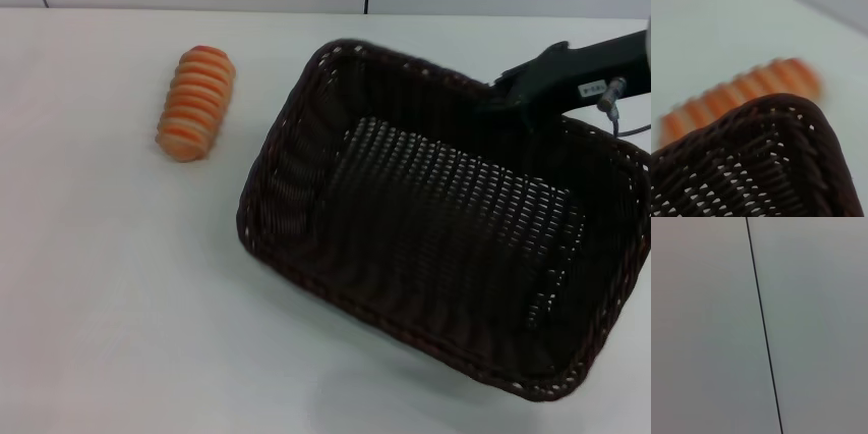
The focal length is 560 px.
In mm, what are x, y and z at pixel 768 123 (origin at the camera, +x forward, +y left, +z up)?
(298, -5, -8)

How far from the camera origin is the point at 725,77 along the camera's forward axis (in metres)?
0.537

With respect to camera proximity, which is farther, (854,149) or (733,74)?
(733,74)

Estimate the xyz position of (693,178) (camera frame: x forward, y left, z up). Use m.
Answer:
(0.308, 0.036, -0.038)

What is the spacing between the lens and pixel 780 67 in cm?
48.9

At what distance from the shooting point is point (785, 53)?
21.85 inches

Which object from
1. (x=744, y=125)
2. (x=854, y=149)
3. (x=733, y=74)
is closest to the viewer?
(x=744, y=125)

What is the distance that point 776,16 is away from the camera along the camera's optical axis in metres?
0.609

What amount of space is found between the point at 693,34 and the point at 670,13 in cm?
5.5

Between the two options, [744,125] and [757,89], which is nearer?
[744,125]

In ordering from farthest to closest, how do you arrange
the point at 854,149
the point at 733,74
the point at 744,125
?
1. the point at 733,74
2. the point at 854,149
3. the point at 744,125

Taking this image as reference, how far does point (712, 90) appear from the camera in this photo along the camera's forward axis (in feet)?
1.553

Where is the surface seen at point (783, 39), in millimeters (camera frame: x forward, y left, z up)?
(573, -25, 70)

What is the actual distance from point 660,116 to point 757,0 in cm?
20.6

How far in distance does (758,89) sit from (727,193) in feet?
0.541

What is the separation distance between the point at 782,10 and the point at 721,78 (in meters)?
0.128

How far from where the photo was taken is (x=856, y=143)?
17.80 inches

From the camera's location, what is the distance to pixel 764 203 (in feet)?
1.079

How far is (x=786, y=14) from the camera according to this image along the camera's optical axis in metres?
0.610

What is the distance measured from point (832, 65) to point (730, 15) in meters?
0.146

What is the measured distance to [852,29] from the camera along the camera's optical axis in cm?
57.9

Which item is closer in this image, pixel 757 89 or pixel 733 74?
pixel 757 89

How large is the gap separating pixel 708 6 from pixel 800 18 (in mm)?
110
